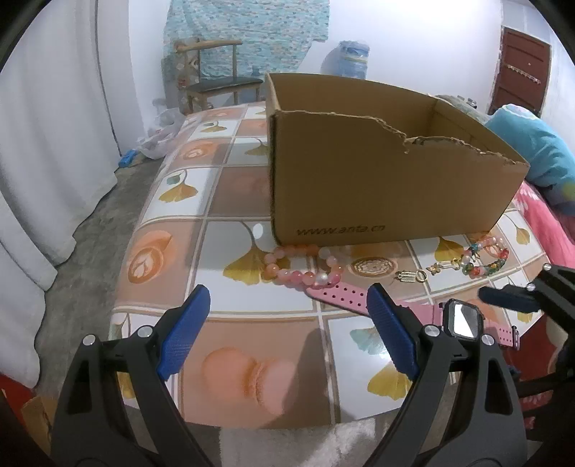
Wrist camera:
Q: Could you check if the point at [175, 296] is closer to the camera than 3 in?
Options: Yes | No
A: No
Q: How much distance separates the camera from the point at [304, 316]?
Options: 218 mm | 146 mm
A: 146 mm
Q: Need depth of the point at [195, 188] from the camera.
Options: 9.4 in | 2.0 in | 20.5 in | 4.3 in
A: 9.4 in
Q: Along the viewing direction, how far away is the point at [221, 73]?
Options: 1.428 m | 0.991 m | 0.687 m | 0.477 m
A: 1.428 m
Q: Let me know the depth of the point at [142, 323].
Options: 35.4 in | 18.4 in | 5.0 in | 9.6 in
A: 5.0 in
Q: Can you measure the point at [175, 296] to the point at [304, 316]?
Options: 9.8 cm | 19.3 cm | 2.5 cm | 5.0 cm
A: 9.8 cm
